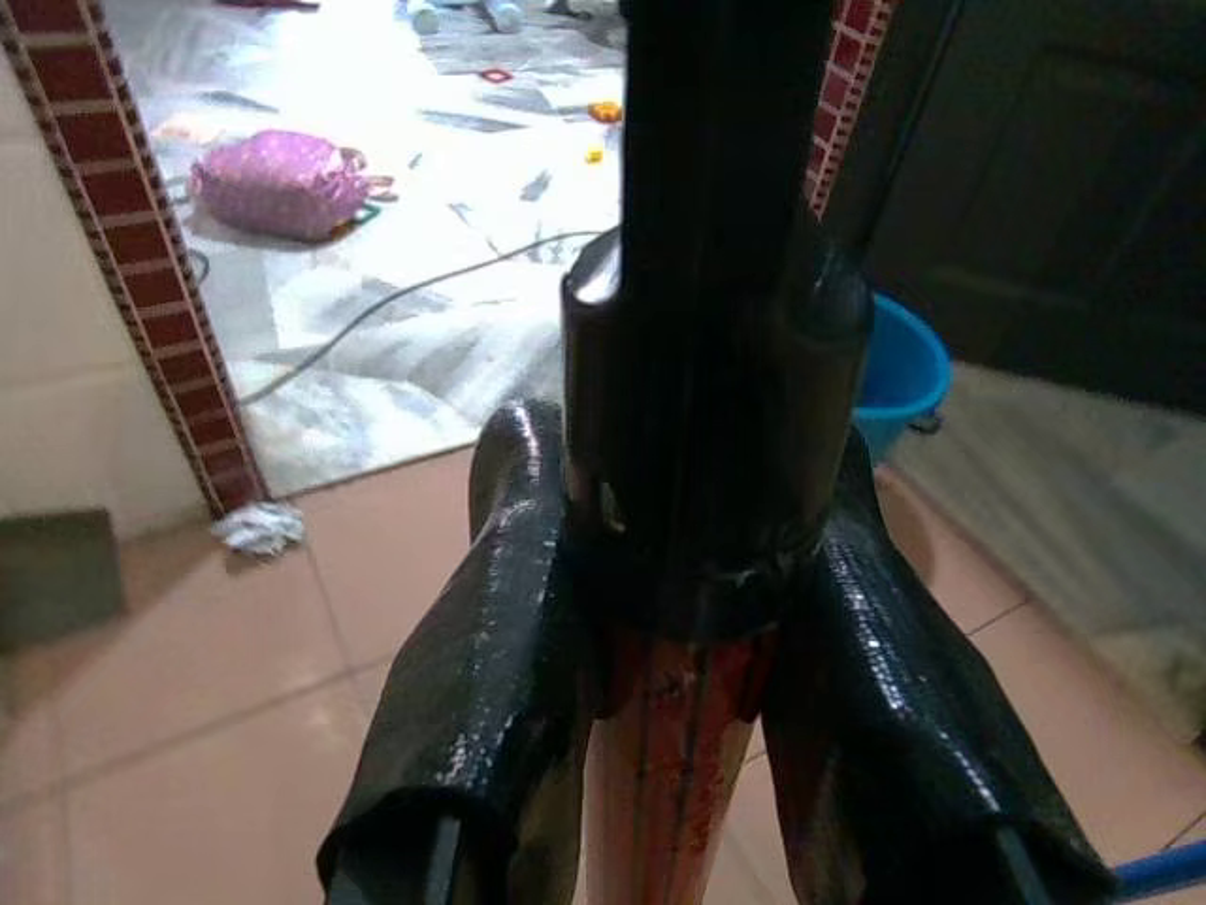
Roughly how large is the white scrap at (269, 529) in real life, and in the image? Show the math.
Actual span: about 11.2 cm
Endpoints: (211, 529), (304, 529)
Apparent span = 304 - 211 = 93 px
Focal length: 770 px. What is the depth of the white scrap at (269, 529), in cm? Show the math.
Distance from the camera = focal length * actual span / apparent span = 770 * 11.2 / 93 = 92.7 cm
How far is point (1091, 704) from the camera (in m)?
0.94
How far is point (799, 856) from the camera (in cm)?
7.0
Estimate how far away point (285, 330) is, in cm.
125.3
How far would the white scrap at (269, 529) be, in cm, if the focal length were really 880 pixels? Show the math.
Distance from the camera = focal length * actual span / apparent span = 880 * 11.2 / 93 = 106.0 cm
